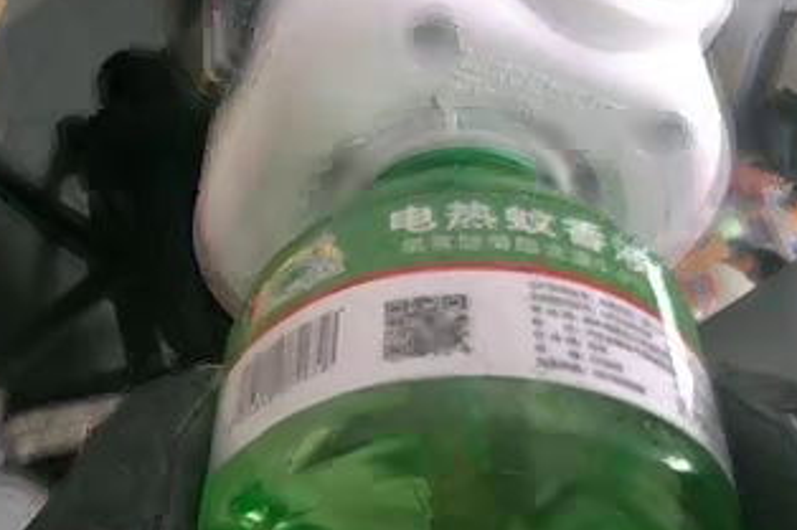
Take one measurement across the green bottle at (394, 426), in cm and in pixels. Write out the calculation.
True size ~ 3.8 cm
Edges: (217, 426), (719, 426)
Size in pixels = 719 - 217 = 502 px
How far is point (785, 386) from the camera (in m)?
0.082
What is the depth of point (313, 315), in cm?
7.6
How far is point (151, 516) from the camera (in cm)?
6.9
